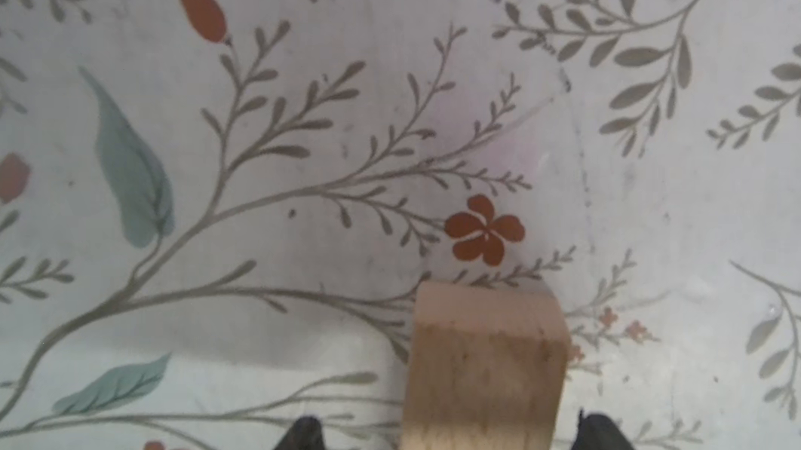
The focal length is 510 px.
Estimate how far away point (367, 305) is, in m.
0.11
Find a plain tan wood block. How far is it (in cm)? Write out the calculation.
Position in the image: (493, 341)
Endpoints: (402, 431), (549, 448)
Span in the image = sqrt((549 - 402)^2 + (448 - 431)^2) = 148 px
Actual span ≈ 2.8 cm
Depth = focal length * actual span / span in the image = 510 * 2.8 / 148 = 9.6 cm
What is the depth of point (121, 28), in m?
0.09
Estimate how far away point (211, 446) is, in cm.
11.4
